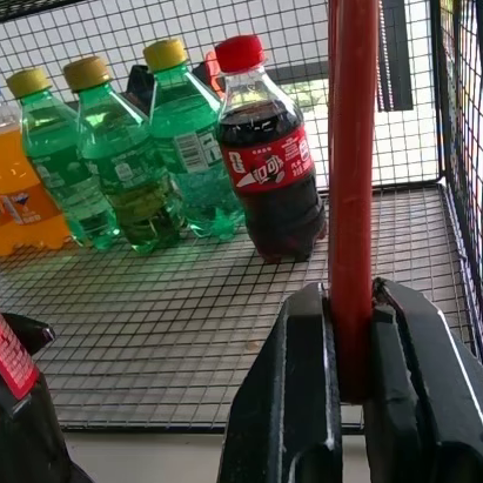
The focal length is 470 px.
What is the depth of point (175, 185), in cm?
38.7
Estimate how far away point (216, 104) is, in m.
0.36
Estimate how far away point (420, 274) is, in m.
0.30
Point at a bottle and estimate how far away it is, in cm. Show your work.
Pixel: (182, 109)
Edge pixels: (168, 40), (210, 235)
Size in the image = sqrt((210 - 168)^2 + (235 - 40)^2) = 199 px
Real size ≈ 15.6 cm
Depth = focal length * real size / size in the image = 470 * 15.6 / 199 = 36.8 cm
